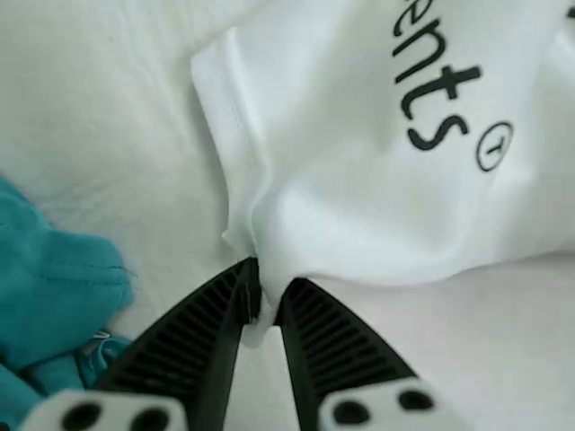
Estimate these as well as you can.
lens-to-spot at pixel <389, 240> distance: 0.147 metres
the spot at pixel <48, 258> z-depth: 0.149 metres
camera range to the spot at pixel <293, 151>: 0.149 metres
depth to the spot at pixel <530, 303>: 0.154 metres
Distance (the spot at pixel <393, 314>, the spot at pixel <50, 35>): 0.173 metres
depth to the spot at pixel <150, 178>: 0.164 metres
